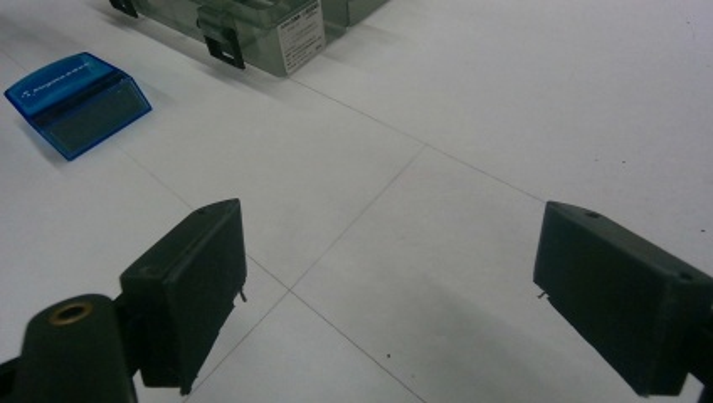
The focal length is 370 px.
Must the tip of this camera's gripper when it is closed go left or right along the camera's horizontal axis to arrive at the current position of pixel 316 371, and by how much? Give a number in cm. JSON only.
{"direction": "left", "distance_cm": 2.2}

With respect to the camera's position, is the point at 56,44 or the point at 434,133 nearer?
the point at 434,133

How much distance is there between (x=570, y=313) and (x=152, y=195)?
6.73 inches

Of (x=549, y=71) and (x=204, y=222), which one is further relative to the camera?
(x=549, y=71)

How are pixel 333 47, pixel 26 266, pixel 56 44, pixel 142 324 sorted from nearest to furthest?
pixel 142 324 < pixel 26 266 < pixel 333 47 < pixel 56 44

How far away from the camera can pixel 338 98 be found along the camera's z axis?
202 mm

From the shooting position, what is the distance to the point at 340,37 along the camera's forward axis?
9.32 inches

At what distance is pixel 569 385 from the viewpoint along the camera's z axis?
11.5 cm

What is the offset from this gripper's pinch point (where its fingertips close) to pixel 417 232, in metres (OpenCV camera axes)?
(0.017, 0.006, 0.038)

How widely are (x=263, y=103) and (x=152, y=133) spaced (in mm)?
61

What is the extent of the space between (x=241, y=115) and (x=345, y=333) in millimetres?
131

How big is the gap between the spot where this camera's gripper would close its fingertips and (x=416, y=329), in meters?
0.043

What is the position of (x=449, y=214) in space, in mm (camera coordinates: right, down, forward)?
(40, 5, 154)

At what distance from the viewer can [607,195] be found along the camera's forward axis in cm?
15.5

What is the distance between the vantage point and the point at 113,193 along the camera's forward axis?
0.172 meters

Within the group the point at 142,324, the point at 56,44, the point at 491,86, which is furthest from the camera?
the point at 56,44

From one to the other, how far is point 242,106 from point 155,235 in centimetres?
8.6

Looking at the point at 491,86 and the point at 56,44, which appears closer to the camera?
the point at 491,86

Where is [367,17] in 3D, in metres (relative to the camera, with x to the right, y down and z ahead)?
(0.008, -0.126, 0.249)

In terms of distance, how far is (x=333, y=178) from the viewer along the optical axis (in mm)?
169

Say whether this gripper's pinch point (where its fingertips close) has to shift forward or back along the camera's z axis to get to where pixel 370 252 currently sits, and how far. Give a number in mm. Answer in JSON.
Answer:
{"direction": "forward", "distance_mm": 33}

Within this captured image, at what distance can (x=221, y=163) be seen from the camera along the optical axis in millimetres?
179

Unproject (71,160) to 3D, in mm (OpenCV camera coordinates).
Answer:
(-146, -21, 186)

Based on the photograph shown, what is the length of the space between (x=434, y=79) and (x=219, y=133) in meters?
0.122

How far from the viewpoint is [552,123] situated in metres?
0.182

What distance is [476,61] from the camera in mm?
213

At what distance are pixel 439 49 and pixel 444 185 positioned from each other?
4.15 inches
